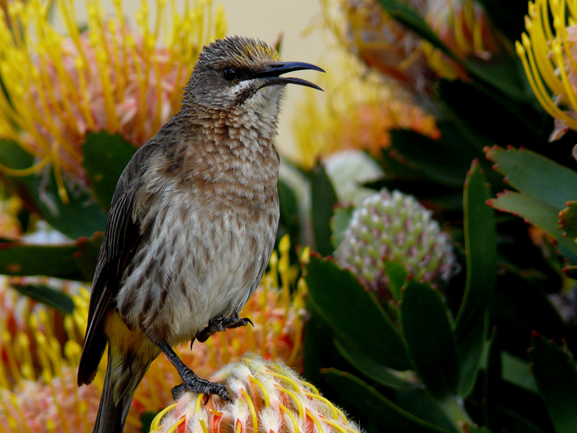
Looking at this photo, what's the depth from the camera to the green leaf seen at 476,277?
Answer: approx. 32.3 centimetres
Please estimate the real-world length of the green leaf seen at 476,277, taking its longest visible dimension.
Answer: approx. 8.6 centimetres
